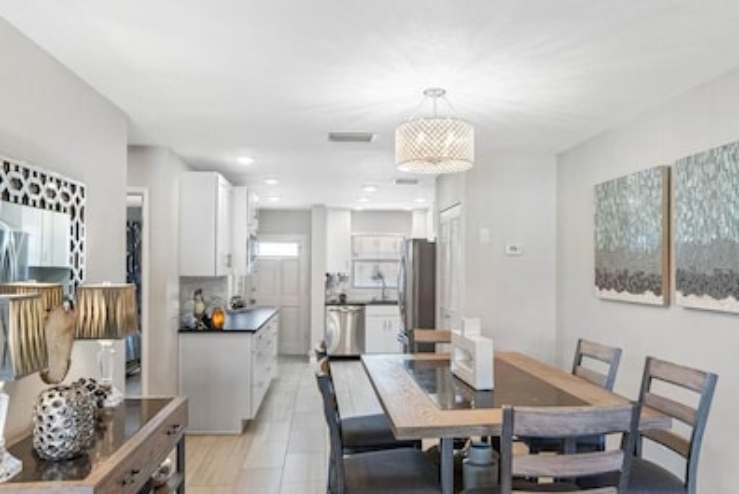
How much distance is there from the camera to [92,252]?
321 centimetres

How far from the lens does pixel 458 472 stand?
278cm

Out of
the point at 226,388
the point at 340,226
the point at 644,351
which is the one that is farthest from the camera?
the point at 340,226

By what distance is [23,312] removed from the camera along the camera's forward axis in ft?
5.69

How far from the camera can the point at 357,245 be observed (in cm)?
952

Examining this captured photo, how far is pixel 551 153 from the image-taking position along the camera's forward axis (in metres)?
4.88

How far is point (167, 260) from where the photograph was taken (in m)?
4.81

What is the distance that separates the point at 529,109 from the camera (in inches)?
139

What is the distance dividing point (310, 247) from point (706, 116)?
6.71 metres

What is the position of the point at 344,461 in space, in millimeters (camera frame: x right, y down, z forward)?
(-105, 901, 2406)

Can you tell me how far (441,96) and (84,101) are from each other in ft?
6.24

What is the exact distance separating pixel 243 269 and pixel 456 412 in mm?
4641

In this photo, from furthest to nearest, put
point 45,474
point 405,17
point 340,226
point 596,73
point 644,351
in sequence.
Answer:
1. point 340,226
2. point 644,351
3. point 596,73
4. point 405,17
5. point 45,474

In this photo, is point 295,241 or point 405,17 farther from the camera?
point 295,241

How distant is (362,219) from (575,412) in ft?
26.1

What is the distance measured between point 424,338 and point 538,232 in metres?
1.68

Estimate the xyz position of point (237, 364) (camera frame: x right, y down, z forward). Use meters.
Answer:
(-1.11, 1.00, 4.93)

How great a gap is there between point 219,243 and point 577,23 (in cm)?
383

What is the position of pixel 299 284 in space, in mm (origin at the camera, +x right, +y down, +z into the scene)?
(-1104, 604, 9248)

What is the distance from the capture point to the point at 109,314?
98.1 inches

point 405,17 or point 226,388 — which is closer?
point 405,17

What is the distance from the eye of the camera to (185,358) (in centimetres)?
491

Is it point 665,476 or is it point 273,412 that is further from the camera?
point 273,412
